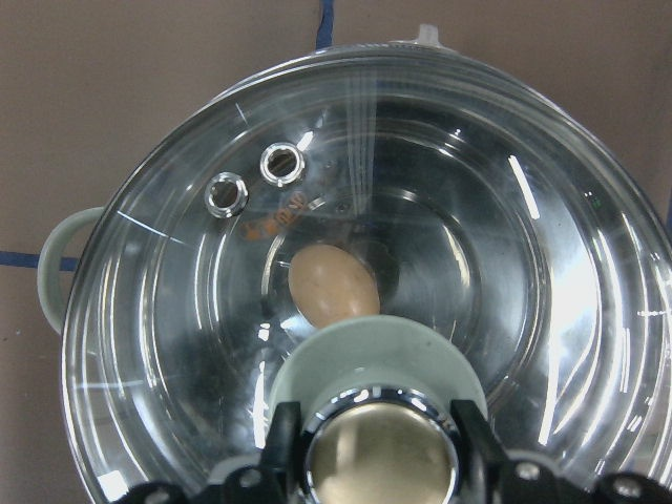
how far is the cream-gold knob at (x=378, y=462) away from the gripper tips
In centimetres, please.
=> 3.4 centimetres.
